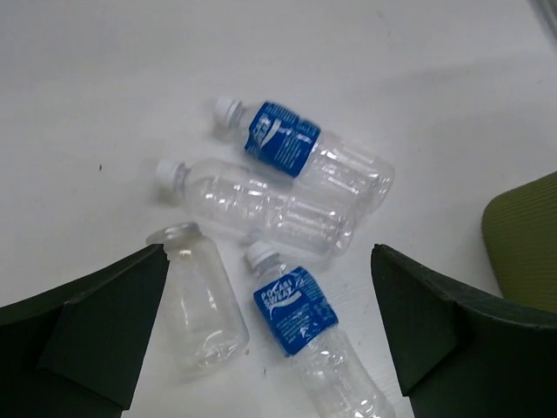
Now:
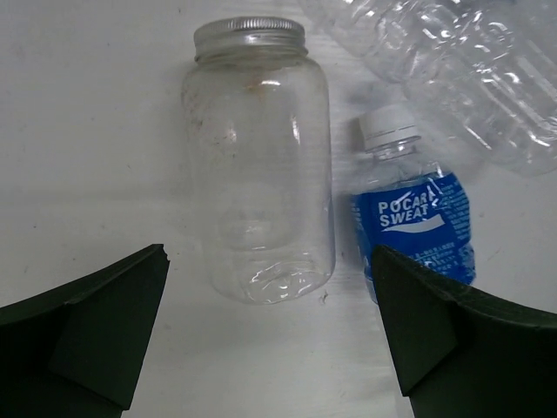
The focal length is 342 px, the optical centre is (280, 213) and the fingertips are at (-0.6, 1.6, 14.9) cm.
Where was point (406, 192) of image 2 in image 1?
[275, 283]
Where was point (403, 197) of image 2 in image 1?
[274, 287]
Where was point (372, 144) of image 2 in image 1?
[253, 266]
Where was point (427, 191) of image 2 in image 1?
[287, 279]
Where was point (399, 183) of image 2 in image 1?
[272, 280]
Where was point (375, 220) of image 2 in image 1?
[262, 304]
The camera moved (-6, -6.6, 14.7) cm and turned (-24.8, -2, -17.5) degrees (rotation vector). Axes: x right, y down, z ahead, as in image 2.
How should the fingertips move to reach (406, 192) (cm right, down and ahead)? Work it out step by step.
Match in image 1: (275, 283)
Lens distortion: small
With the camera's turn undone = (275, 283) rotated by (24.8, 2, 17.5) degrees = (289, 132)
Parallax in x = 289 - 406 = -117 px
Pixels from centre = 289 - 280 = 9 px
Depth = (focal length × move right - pixels from centre × move ahead) / parallax = (342 × (-6) - 9 × 14.7) / (-117) = (-2052 - 132.3) / (-117) = -2184.3 / (-117) = 18.7 cm
Right of the camera = (x - centre x) × depth / focal length = (406 - 280) × 18.7 / 342 = 6.9 cm
Down from the camera = (y - centre y) × depth / focal length = (192 - 213) × 18.7 / 342 = -1.1 cm
Offset = (right, down, depth) - fingertips = (6.9, -1.1, 18.7) - (-0.6, 1.6, 14.9) = (7.5, -2.7, 3.8) cm
Between the fingers? no
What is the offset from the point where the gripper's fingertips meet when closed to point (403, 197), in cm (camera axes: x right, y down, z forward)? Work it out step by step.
Match in image 1: (274, 287)
Lens distortion: small
With the camera's turn undone = (274, 287) rotated by (24.8, 2, 17.5) degrees = (287, 136)
Parallax in x = 287 - 403 = -116 px
Pixels from centre = 287 - 280 = 7 px
Depth = (focal length × move right - pixels from centre × move ahead) / parallax = (342 × (-6) - 7 × 14.7) / (-116) = (-2052 - 102.9) / (-116) = -2154.9 / (-116) = 18.6 cm
Right of the camera = (x - centre x) × depth / focal length = (403 - 280) × 18.6 / 342 = 6.7 cm
Down from the camera = (y - centre y) × depth / focal length = (197 - 213) × 18.6 / 342 = -0.9 cm
Offset = (right, down, depth) - fingertips = (6.7, -0.9, 18.6) - (-0.6, 1.6, 14.9) = (7.3, -2.5, 3.7) cm
Between the fingers? no
